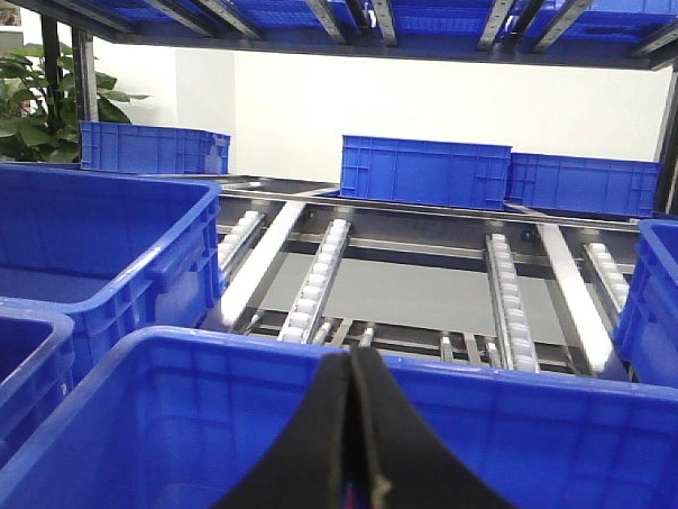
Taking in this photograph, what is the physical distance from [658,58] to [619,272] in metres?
1.195

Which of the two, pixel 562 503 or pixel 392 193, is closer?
pixel 562 503

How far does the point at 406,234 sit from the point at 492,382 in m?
0.701

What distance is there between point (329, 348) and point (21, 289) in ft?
1.878

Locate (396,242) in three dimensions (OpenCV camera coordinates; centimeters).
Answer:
(11.5, -2.5, 109.7)

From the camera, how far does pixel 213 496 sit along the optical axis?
1.609 ft

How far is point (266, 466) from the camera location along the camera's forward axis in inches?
2.95

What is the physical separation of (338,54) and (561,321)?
1479 millimetres

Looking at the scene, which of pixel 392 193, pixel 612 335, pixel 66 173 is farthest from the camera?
pixel 392 193

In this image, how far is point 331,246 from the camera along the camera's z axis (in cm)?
98.4

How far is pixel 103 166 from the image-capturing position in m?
1.812

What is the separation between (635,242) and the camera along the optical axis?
1.013 m

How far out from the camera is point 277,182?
56.34 inches

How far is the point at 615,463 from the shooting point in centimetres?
41.6

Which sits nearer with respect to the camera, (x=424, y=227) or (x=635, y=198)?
(x=424, y=227)

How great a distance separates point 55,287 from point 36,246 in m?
0.072

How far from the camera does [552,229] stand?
102.9cm

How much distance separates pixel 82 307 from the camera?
1.536 ft

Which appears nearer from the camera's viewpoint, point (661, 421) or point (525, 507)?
point (661, 421)

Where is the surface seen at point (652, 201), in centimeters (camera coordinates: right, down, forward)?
(93.5, -15.8, 165.6)

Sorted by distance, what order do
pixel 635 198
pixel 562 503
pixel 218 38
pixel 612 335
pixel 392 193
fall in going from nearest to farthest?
pixel 562 503, pixel 612 335, pixel 392 193, pixel 635 198, pixel 218 38

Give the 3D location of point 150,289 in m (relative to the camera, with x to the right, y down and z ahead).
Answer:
(-0.191, 0.035, 0.566)

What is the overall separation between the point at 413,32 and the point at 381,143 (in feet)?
2.216
